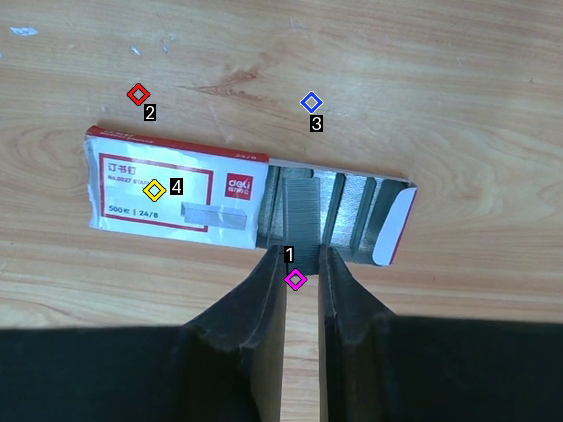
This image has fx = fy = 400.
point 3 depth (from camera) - 15.3 centimetres
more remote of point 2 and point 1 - point 1
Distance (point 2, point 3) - 6.6 centimetres
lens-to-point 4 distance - 15.5 centimetres
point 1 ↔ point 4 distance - 7.6 centimetres
